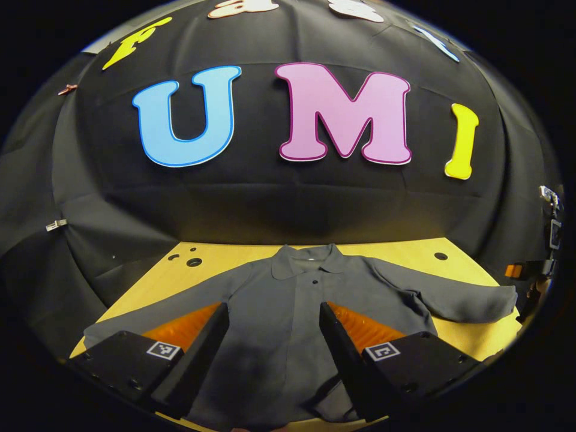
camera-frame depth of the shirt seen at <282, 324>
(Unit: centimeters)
Close to 32.5 centimeters.
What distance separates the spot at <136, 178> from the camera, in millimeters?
It's about 484 millimeters away.
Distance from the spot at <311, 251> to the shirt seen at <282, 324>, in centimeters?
Looks like 29.3 centimeters.
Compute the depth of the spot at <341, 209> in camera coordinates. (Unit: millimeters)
The depth is 539 millimeters.
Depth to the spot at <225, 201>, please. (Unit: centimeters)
I'd estimate 54.1 centimeters.
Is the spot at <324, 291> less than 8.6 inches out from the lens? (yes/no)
No.
